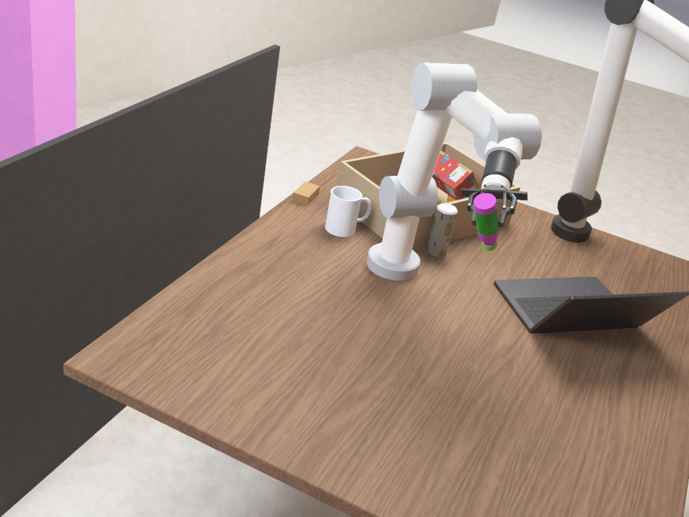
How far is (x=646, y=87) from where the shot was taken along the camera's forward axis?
6.199 metres

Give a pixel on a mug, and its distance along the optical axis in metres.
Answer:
[345, 211], 2.090 metres

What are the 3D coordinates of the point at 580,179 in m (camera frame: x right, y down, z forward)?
(0.641, -0.215, 2.242)

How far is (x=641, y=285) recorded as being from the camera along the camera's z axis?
216.4cm

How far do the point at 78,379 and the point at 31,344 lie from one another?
0.489 m

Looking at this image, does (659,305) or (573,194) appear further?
(573,194)

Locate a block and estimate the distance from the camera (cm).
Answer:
(306, 193), 223.7 cm

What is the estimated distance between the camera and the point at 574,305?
69.51 inches

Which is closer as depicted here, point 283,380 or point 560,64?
point 283,380

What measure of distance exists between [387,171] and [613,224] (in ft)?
7.128

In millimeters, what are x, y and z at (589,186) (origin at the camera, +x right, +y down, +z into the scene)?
(665, -196, 2243)

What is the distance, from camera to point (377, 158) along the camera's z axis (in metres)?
2.297

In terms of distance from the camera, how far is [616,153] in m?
4.974

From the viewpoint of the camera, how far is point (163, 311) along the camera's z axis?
1.747 meters

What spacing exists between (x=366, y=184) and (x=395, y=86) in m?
3.328

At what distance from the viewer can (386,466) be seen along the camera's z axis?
4.825 feet

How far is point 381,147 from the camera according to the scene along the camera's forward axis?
4.491 metres

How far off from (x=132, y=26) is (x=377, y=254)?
2841mm

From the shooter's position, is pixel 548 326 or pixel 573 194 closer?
pixel 548 326
